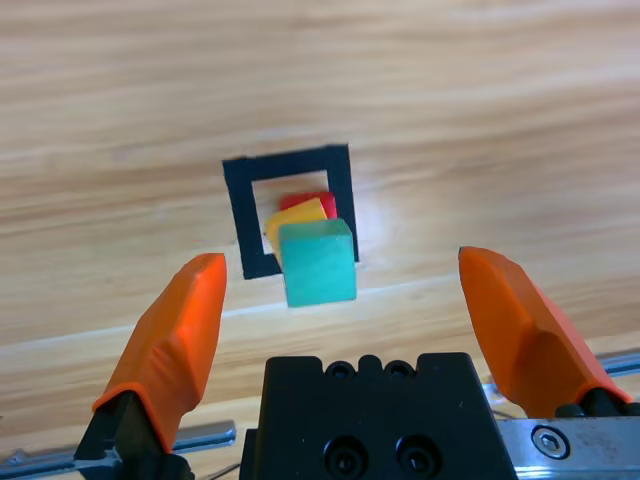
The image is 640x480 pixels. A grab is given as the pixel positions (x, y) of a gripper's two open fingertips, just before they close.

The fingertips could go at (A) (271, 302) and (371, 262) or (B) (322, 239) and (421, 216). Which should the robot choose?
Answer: A

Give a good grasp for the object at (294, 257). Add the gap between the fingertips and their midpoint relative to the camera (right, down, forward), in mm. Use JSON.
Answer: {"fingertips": [[264, 262], [364, 246]], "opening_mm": 61, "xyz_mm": [-3, 7, 238]}

